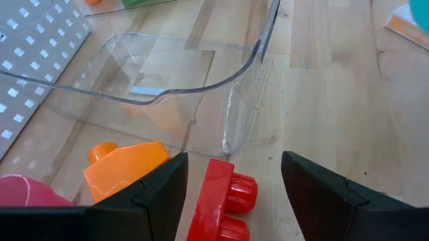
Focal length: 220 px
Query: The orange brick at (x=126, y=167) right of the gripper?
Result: no
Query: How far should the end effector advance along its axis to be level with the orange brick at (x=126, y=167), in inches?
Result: 2.0 in
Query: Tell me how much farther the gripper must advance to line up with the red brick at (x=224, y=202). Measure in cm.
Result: 2.1 cm
